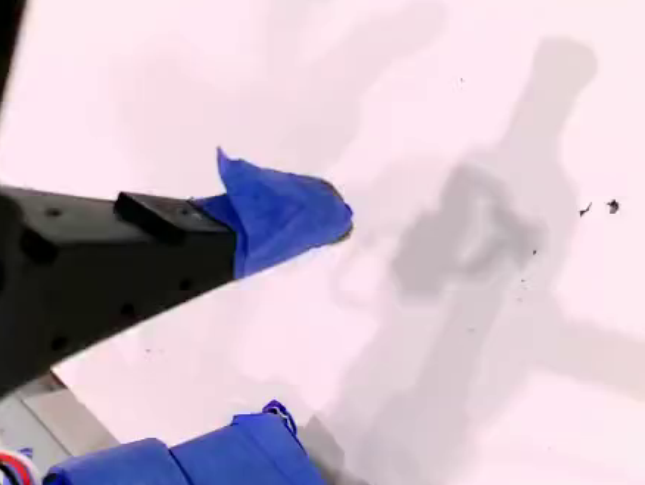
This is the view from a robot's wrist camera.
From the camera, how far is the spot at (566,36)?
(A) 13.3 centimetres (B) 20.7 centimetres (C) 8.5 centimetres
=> (A)
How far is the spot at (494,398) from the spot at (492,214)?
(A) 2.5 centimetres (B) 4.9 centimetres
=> (B)
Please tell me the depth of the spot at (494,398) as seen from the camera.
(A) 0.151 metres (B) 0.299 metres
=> (A)
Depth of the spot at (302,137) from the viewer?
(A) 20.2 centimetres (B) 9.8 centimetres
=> (A)
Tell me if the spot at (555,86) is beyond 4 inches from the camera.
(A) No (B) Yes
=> (B)
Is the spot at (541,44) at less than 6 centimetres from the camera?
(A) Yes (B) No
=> (B)
